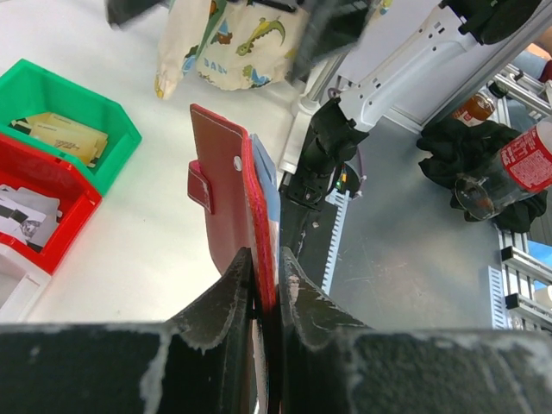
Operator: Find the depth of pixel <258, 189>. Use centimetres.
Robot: 12.2
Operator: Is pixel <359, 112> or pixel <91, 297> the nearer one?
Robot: pixel <91, 297>
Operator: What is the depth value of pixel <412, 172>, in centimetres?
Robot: 82.8
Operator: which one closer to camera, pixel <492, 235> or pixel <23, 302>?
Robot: pixel <23, 302>
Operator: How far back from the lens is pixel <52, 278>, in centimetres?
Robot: 45.1
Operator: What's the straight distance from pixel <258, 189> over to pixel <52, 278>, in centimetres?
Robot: 43.5
